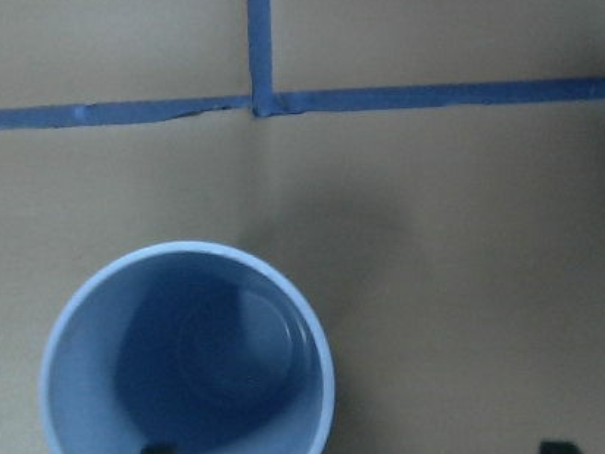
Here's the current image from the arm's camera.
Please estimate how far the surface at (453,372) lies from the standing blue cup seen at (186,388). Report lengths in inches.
4.3
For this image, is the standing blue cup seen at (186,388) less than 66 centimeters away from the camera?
Yes.
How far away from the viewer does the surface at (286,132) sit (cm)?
28.8
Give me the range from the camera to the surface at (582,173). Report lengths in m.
0.284
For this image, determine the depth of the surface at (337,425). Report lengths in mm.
282
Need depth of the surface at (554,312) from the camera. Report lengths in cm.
28.2
